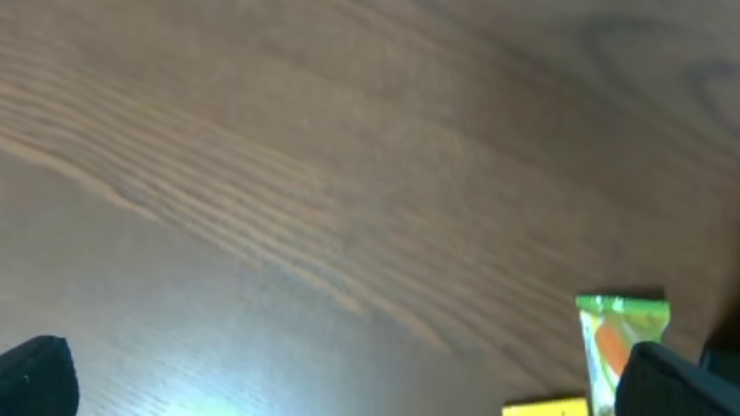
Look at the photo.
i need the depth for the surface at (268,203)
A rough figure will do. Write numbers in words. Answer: Four hundred twenty-three millimetres
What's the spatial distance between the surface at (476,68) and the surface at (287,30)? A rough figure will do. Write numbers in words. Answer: One hundred forty-five millimetres
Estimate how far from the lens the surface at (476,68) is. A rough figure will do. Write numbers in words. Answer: Four hundred thirty-seven millimetres
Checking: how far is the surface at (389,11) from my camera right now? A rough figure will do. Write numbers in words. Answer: Four hundred forty-one millimetres
